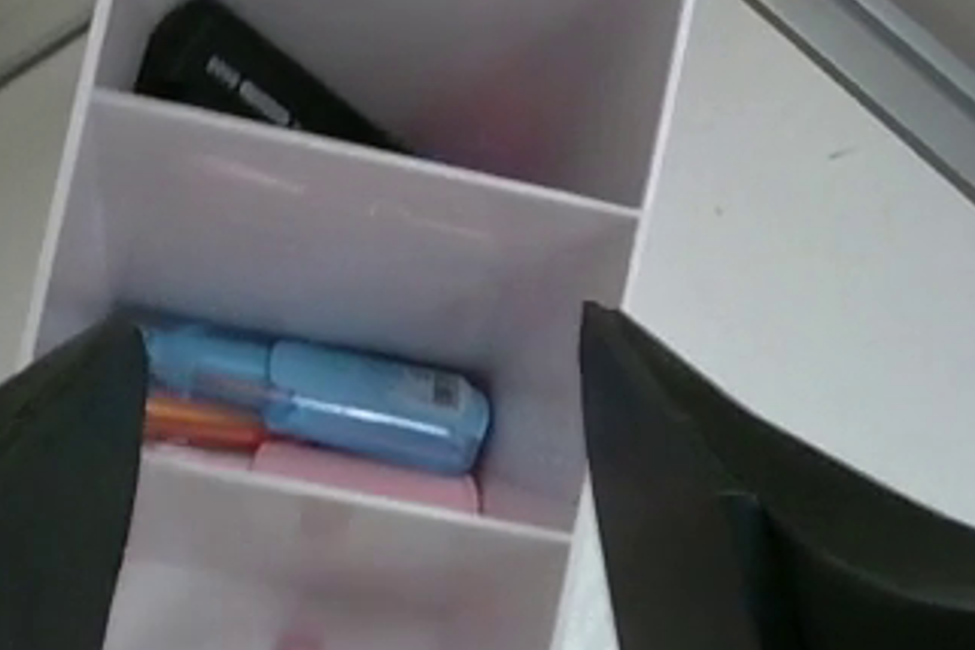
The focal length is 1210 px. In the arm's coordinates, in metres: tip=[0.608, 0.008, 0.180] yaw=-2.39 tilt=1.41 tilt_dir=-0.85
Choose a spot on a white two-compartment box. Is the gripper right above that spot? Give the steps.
White two-compartment box: at (496, 10)
Going straight down, the gripper lands at: (306, 508)
Error right in the picture ≈ 0.032 m
Error up in the picture ≈ 0.088 m
Picture right, in the arm's axes = (cos(yaw), sin(yaw)) = (cos(-2.39), sin(-2.39)) = (-0.731, -0.683)
Picture up, in the arm's axes = (-sin(yaw), cos(yaw)) = (0.683, -0.731)
Move = error right * picture right + error up * picture up = 0.032 * (-0.731, -0.683) + 0.088 * (0.683, -0.731) = (0.037, -0.086) m
Target = tip + move = (0.608, 0.008) + (0.037, -0.086) = (0.645, -0.078) m
Length of the move = sqrt(0.037^2 + (-0.086)^2) = 0.094 m
Lined up (within 0.02 m)? 0.094 >= 0.02, so no
